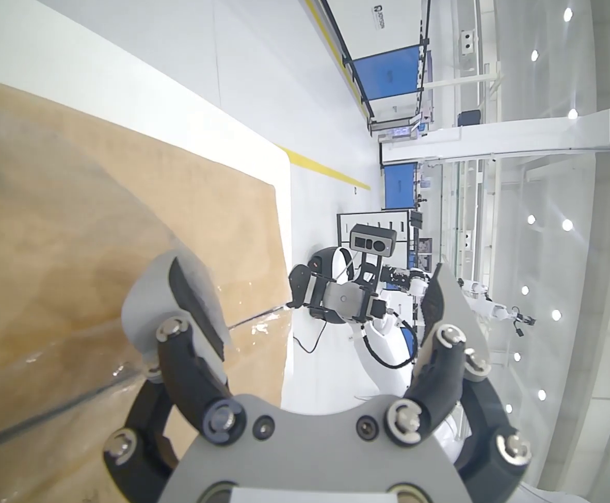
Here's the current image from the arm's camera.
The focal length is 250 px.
The photo places the box at pixel 84,214 at a depth of 10.4 cm.
The real-world distance between point 267,204 and the box at pixel 84,214 is approximately 14.6 cm.
Measured from the camera, point 230,1 is 128.5 cm away.
Point 127,143 is at a depth of 12.0 cm.
Comparing point 175,12 and point 396,221, the smaller distance from the camera belongs to point 175,12.
